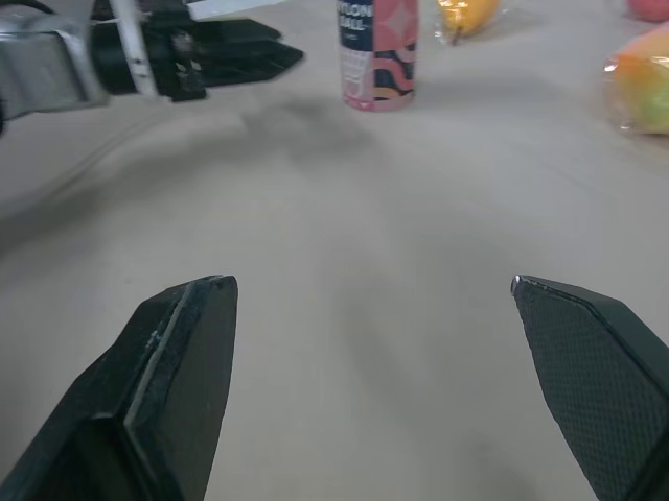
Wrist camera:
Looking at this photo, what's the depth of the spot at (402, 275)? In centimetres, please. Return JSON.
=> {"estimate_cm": 21.6}
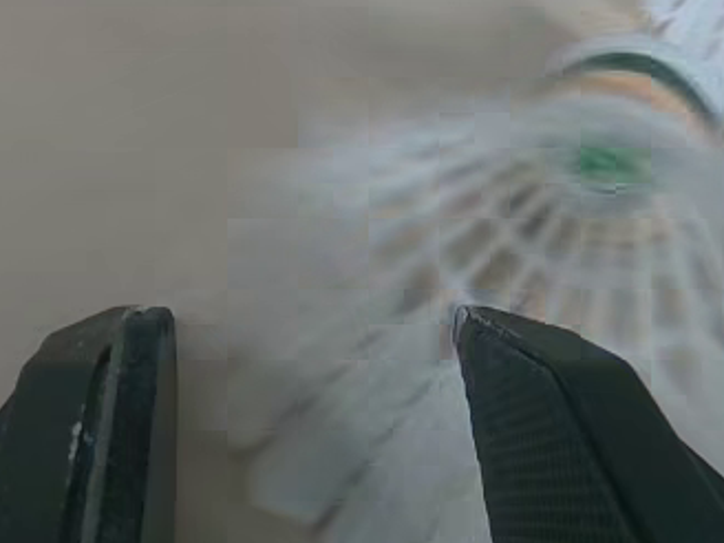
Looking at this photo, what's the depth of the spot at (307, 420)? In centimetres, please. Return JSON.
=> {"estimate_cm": 10.0}
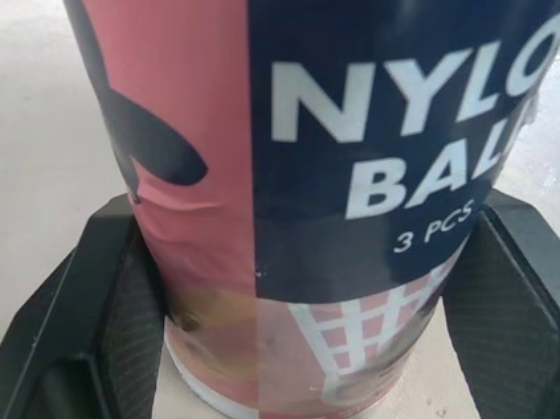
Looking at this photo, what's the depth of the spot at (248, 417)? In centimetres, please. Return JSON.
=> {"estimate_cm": 9.3}
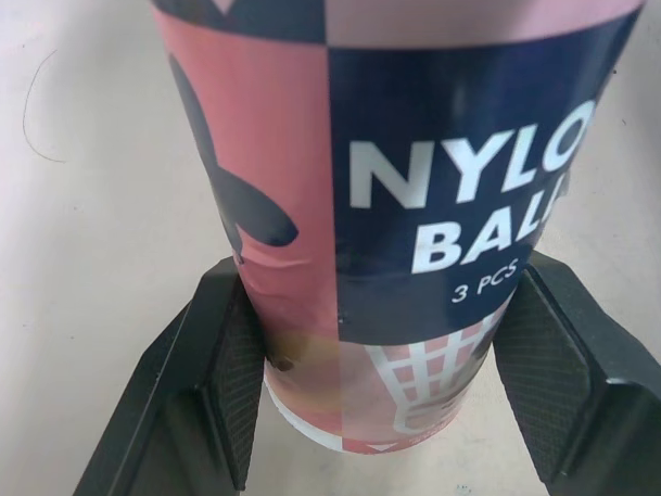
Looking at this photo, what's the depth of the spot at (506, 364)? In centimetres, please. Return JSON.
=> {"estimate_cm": 7.8}
